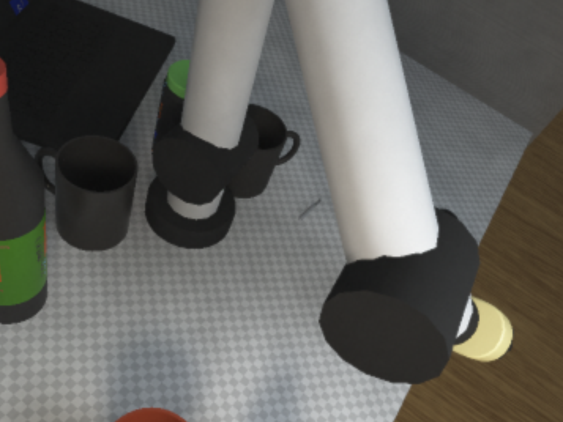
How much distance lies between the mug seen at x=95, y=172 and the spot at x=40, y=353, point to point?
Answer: 9.0 inches.
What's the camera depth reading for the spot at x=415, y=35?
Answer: 45.9 inches.
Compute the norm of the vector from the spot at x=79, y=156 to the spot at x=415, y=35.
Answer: 30.9 inches.
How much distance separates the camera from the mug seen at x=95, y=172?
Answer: 26.5 inches.
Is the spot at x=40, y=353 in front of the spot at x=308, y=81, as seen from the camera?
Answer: No.
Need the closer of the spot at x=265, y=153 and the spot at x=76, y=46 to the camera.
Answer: The spot at x=265, y=153.
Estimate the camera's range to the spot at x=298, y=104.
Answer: 38.3 inches.
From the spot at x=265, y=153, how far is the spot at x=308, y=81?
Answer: 13.3 inches.
